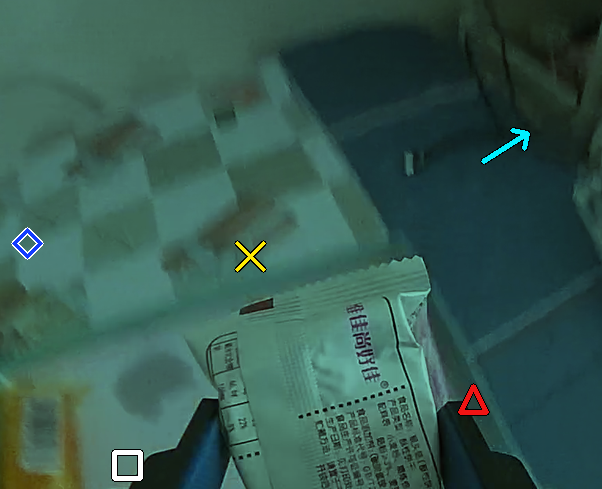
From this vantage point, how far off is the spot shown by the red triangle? ~0.232 m
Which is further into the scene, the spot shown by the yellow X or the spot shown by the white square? the spot shown by the yellow X
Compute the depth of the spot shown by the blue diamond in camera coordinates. ~0.376 m
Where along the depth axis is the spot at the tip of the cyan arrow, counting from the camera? ~0.389 m
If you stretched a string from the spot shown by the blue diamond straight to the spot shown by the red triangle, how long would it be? ~0.370 m
